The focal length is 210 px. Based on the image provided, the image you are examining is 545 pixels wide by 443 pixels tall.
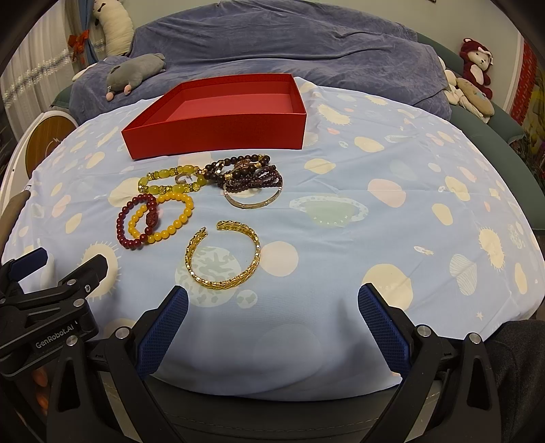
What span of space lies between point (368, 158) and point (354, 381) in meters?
0.244

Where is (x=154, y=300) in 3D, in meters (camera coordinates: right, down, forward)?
(-0.089, 0.053, 0.134)

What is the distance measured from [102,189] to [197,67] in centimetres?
115.3

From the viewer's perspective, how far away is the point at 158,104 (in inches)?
11.11

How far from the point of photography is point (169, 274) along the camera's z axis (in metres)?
0.147

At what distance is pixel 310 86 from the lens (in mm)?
382

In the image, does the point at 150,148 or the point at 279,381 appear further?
the point at 150,148

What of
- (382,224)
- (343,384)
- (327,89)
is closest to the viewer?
(343,384)

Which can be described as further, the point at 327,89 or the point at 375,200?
the point at 327,89

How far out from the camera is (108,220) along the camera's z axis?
0.179m

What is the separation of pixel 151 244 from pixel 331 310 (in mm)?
156

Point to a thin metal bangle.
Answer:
(254, 199)

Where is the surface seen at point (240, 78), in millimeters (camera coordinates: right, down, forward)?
(-68, -313, 352)

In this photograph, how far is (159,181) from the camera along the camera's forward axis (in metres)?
0.215

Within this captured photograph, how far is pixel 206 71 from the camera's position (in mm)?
796

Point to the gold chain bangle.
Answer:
[223,254]

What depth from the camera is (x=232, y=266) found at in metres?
0.153

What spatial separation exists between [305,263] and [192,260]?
0.285 feet

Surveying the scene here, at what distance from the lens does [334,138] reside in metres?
0.265
